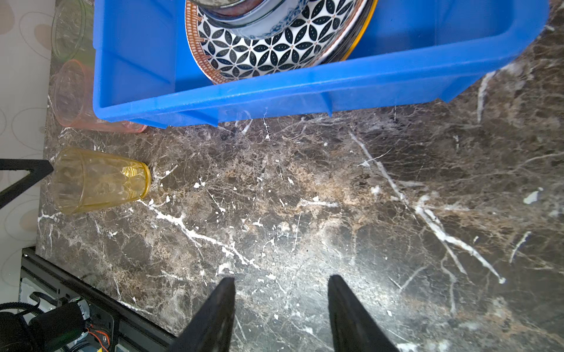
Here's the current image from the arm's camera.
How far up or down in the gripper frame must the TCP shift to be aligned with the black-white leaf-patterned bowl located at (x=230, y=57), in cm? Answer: up: 9.8cm
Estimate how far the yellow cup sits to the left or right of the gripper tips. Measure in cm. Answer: left: 24.0cm
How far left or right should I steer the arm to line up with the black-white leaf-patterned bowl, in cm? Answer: left: 5.6cm
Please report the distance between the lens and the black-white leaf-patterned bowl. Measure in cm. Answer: roughly 22.7cm
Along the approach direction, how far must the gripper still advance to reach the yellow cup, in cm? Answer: roughly 17.1cm
